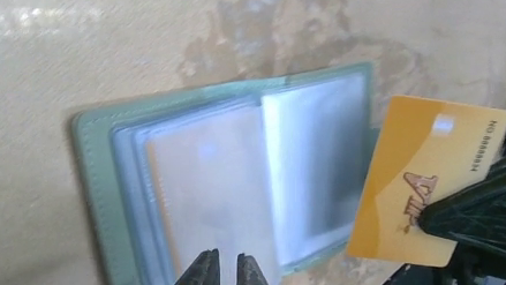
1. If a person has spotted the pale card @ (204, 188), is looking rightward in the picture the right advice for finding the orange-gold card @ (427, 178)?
yes
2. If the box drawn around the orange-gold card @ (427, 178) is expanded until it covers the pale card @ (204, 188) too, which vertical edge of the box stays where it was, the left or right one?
right
